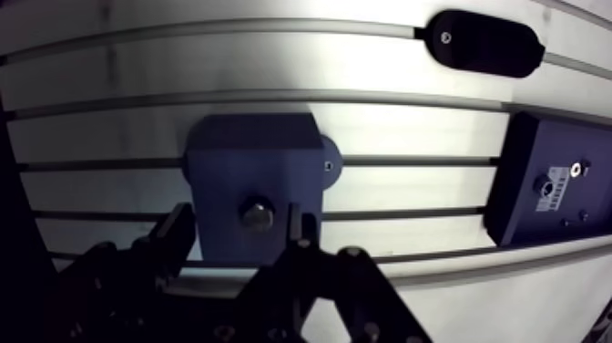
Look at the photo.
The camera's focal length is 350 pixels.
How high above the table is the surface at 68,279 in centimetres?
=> approximately 16.0 centimeters
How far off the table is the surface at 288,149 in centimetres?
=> approximately 7.0 centimeters
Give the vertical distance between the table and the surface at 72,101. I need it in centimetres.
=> approximately 0.0 centimeters
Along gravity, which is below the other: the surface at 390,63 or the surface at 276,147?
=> the surface at 390,63
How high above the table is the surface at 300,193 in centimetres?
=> approximately 7.1 centimeters
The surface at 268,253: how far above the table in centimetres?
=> approximately 7.3 centimeters
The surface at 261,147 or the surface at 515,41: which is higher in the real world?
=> the surface at 261,147
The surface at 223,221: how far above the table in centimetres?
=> approximately 7.2 centimeters
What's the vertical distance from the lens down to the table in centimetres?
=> approximately 24.1 centimeters
